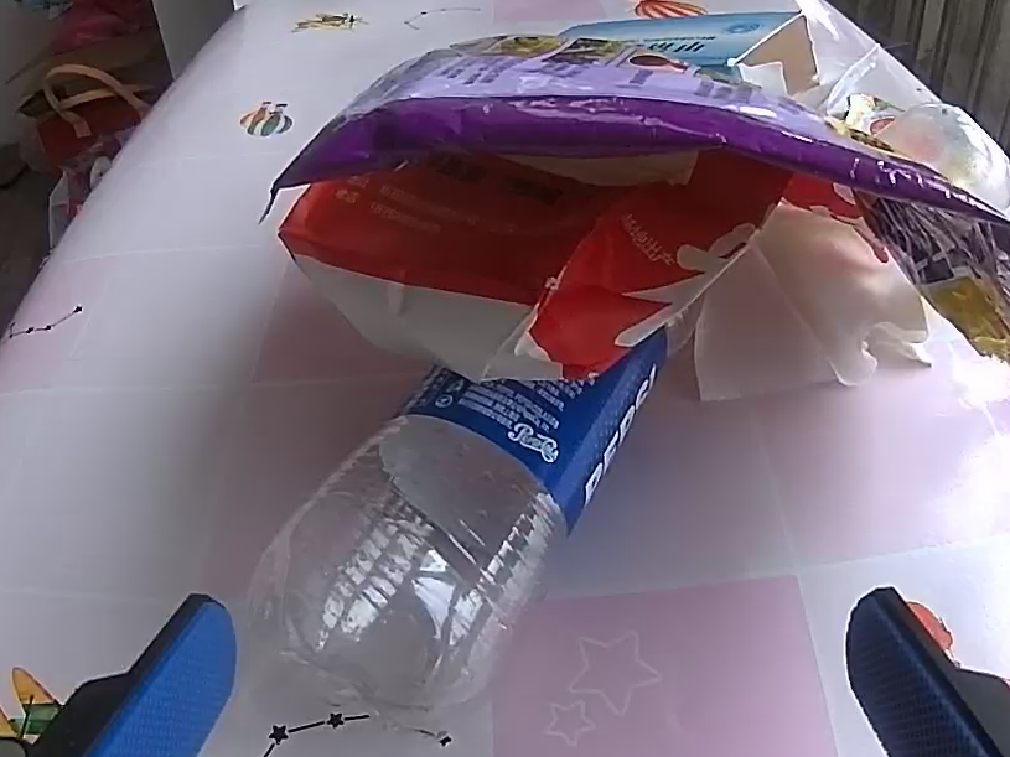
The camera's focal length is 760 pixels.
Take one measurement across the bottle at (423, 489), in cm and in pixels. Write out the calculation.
Real size ~ 5.5 cm
Endpoints: (354, 451), (548, 558)
Apparent size = sqrt((548 - 354)**2 + (558 - 451)**2) = 222 px
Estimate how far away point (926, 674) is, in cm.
8.4
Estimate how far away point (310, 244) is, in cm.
20.9
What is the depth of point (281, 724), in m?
0.20
